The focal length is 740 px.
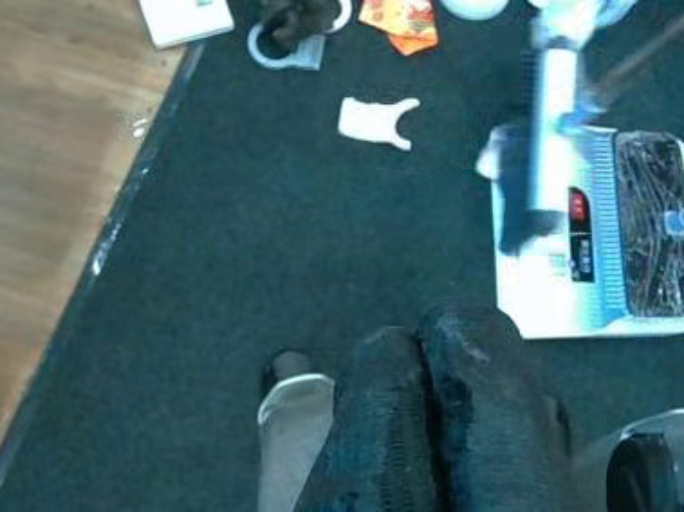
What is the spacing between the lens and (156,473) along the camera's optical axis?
0.786 m

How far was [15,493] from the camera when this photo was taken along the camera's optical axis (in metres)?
0.764

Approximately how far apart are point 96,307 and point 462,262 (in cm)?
41.7

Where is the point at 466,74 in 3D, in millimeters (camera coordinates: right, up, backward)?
(159, 229, -907)

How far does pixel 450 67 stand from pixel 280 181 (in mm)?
262

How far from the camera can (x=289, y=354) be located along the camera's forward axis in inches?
32.08

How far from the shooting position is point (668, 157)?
860 millimetres

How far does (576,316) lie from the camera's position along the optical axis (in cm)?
87.4

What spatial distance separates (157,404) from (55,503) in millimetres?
137

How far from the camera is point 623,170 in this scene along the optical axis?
0.847 m

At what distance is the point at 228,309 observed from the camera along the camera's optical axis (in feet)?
2.692

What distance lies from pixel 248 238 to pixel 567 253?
388 millimetres

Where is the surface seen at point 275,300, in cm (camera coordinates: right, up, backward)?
(-7.3, -5.0, -82.9)

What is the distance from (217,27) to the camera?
862 mm

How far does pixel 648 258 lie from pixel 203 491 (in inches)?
22.22

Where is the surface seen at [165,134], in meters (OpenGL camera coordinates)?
(-0.200, 0.139, -0.842)

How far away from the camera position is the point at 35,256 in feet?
2.650

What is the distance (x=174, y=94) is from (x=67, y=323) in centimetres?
28.2
